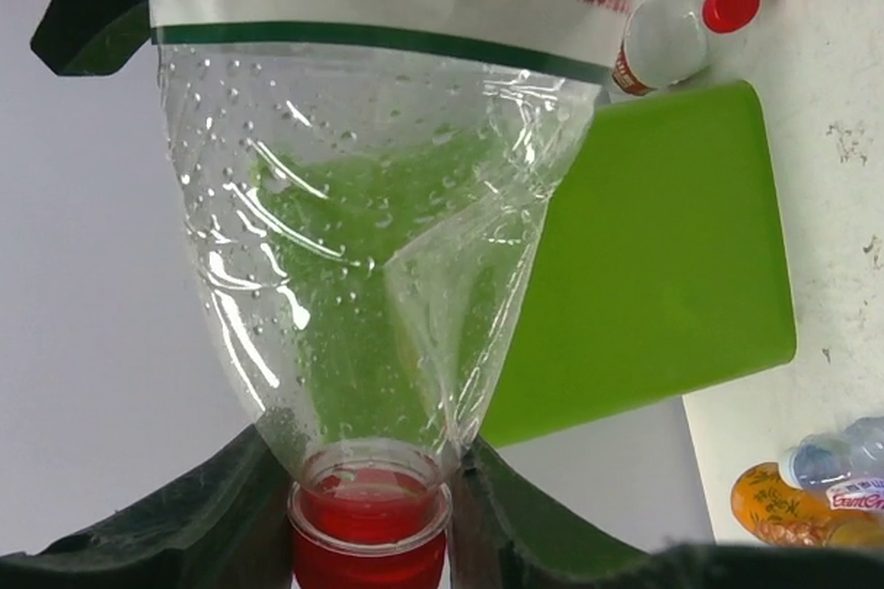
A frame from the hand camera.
Input: If this image had been mistakenly mirrored left-to-right, on which side of the red cap @ (x=367, y=519) would the bottle @ (x=874, y=465) appear, right or left?
[A] left [B] right
Output: [A]
Input: During a right-to-left gripper sweep in the camera's view, is the bottle @ (x=874, y=465) reached before or after the gripper's present spot?
[A] before [B] after
Output: [A]
Input: Asked to hand over the right-hand one of the two as seen in the picture, which would you give, the red cap @ (x=367, y=519) or the white cap @ (x=792, y=451)?
[A] the white cap [B] the red cap
Output: [A]
Input: Camera's-eye view: which sideways move, left or right, would risk hitting the white cap @ (x=792, y=451)?
[A] left [B] right
Output: [B]
